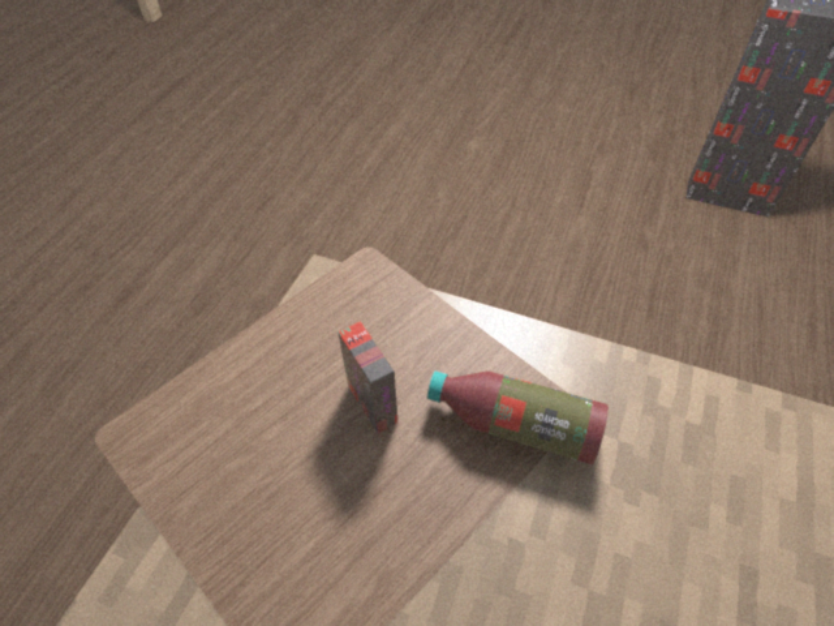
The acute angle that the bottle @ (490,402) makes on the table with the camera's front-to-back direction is 70 degrees.
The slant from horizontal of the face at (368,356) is 0 degrees.
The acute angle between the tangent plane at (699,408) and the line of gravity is 90 degrees.
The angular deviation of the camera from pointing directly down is 38 degrees.
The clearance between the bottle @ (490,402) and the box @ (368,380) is 3.2 centimeters.
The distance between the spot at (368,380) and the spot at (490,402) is 12.0 centimeters.
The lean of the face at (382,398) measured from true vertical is 0 degrees.
